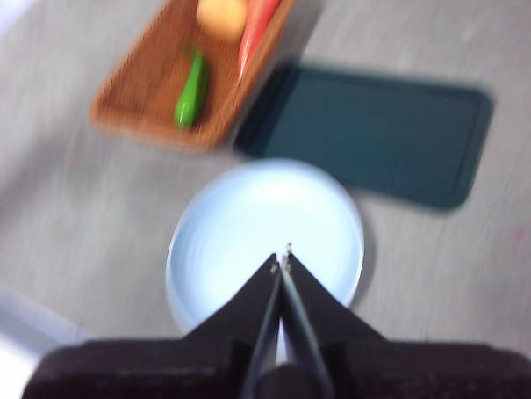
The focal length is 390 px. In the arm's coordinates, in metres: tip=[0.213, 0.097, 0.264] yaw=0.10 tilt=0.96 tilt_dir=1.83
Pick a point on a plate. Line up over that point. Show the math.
Plate: pixel (258, 224)
Going straight down, the gripper lands at: (338, 373)
Error right in the picture ≈ -0.077 m
Error up in the picture ≈ 0.148 m
Picture right, in the arm's axes = (cos(yaw), sin(yaw)) = (cos(0.10), sin(0.10)) = (0.995, 0.100)
Picture up, in the arm's axes = (-sin(yaw), cos(yaw)) = (-0.100, 0.995)
Move = error right × picture right + error up × picture up = -0.077 × (0.995, 0.100) + 0.148 × (-0.100, 0.995) = (-0.091, 0.140) m
Goal = tip + move = (0.213, 0.097) + (-0.091, 0.140) = (0.122, 0.237) m
Distance to move = √((-0.091)² + 0.140²) = 0.167 m
Lined up before moving (within 0.02 m)? 0.167 ≥ 0.02, so no
